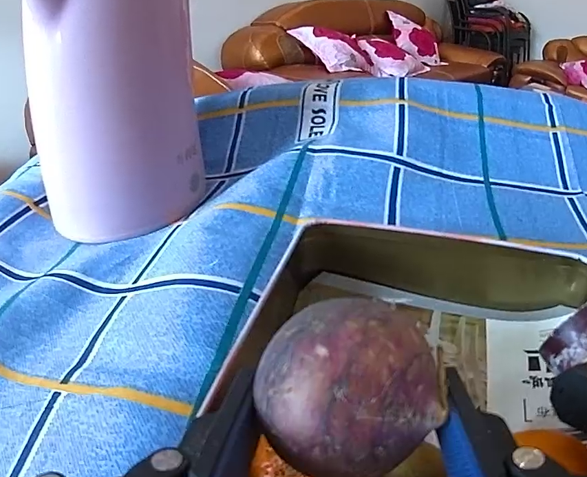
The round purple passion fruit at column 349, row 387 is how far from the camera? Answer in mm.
Around 87 millimeters
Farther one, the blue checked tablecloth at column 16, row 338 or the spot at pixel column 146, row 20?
The spot at pixel column 146, row 20
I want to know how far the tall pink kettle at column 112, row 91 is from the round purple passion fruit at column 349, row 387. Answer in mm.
Around 245 millimeters
